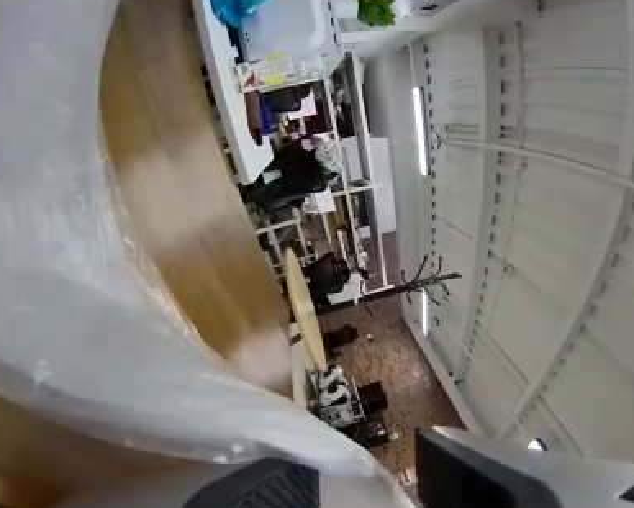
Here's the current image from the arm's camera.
1. Check which of pixel (426, 194) and pixel (492, 125) is farther from the camera.
pixel (426, 194)
2. Pick the farther one: pixel (330, 263) or pixel (382, 156).
pixel (382, 156)
3. Give an estimate of the distance between pixel (194, 174) and pixel (492, 125). [m]
2.6
4. Checking: how far is pixel (567, 417) from my camera right now? [m]
1.3
5. I want to know how far pixel (194, 174) is from the camera. [m]
0.3
6. Distance from pixel (426, 194) to pixel (403, 153)? [m]
0.7
7. distance pixel (330, 263) and pixel (567, 417)
[m]
2.9
8. Estimate how far from the lens pixel (403, 153) is. [m]
3.4
